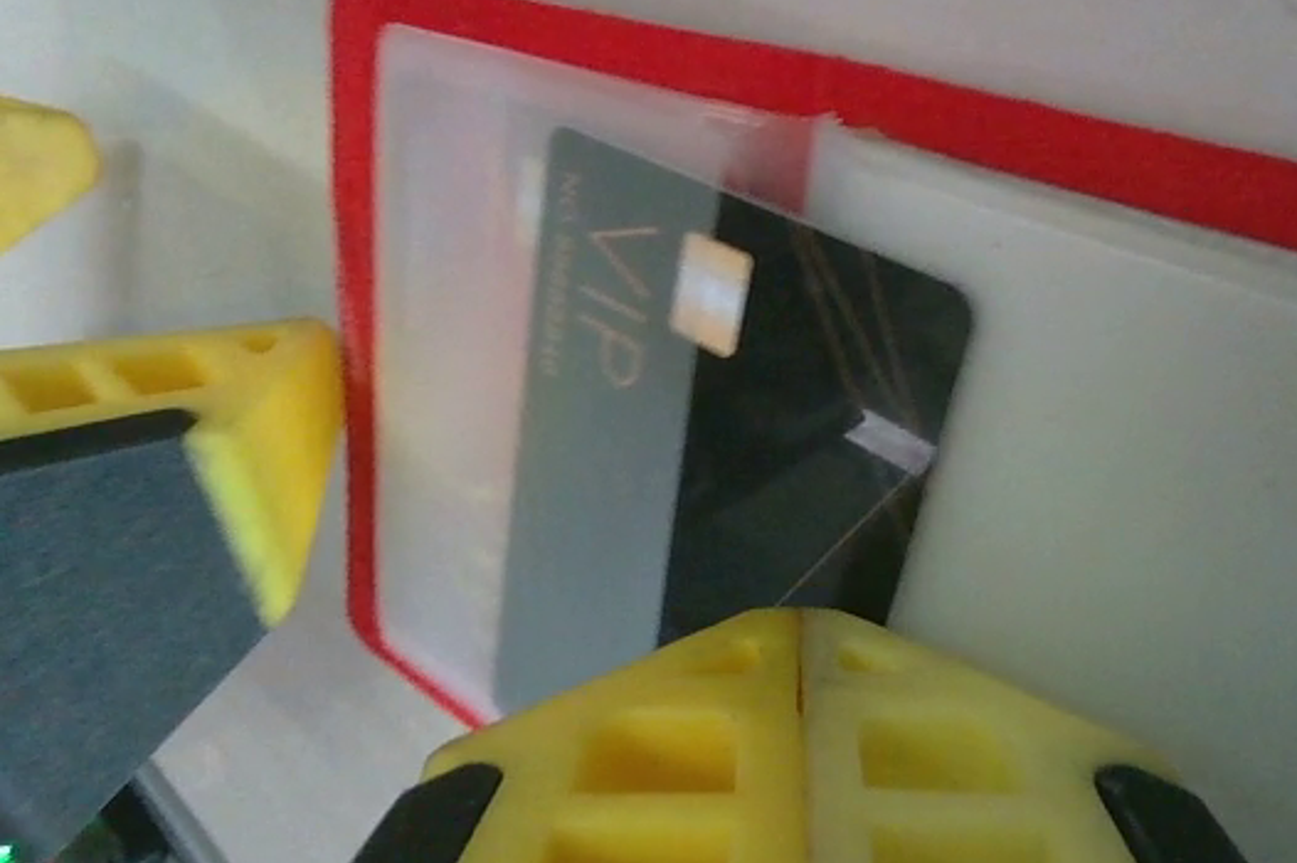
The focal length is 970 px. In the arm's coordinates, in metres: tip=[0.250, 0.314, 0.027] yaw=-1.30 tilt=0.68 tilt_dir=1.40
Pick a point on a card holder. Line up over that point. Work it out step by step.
Card holder: at (1184, 176)
Going straight down, the gripper lands at: (861, 610)
Offset right in the image ≈ 0.029 m
Offset up in the image ≈ 0.047 m
Image right, in the arm's axes = (cos(yaw), sin(yaw)) = (cos(-1.30), sin(-1.30)) = (0.267, -0.964)
Image up, in the arm's axes = (-sin(yaw), cos(yaw)) = (0.964, 0.267)
Move = offset right * image right + offset up * image up = 0.029 * (0.267, -0.964) + 0.047 * (0.964, 0.267) = (0.053, -0.015) m
New position = tip + move = (0.250, 0.314) + (0.053, -0.015) = (0.303, 0.299) m
Distance to move = sqrt(0.053^2 + (-0.015)^2) = 0.055 m
Lined up already (within 0.02 m)? 0.055 >= 0.02, so no
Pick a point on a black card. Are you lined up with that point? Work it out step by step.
Black card: at (740, 408)
Going straight down, the gripper lands at: (861, 610)
Offset right in the image ≈ -0.016 m
Offset up in the image ≈ 0.020 m
Image right, in the arm's axes = (cos(yaw), sin(yaw)) = (cos(-1.30), sin(-1.30)) = (0.267, -0.964)
Image up, in the arm's axes = (-sin(yaw), cos(yaw)) = (0.964, 0.267)
Move = offset right * image right + offset up * image up = -0.016 * (0.267, -0.964) + 0.020 * (0.964, 0.267) = (0.015, 0.021) m
New position = tip + move = (0.250, 0.314) + (0.015, 0.021) = (0.265, 0.335) m
Distance to move = sqrt(0.015^2 + 0.021^2) = 0.026 m
Lined up (within 0.02 m)? 0.026 >= 0.02, so no
